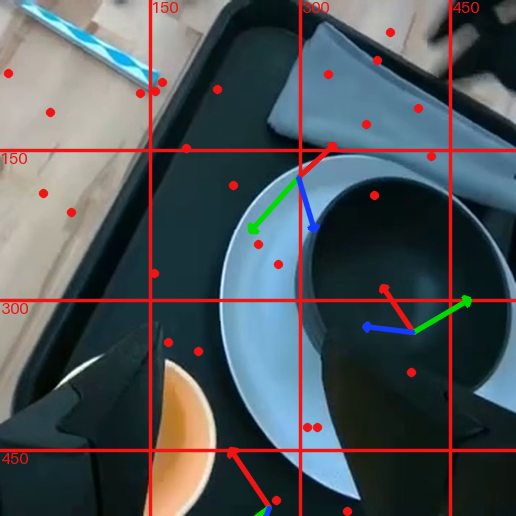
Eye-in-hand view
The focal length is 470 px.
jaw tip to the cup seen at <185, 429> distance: 7 inches.
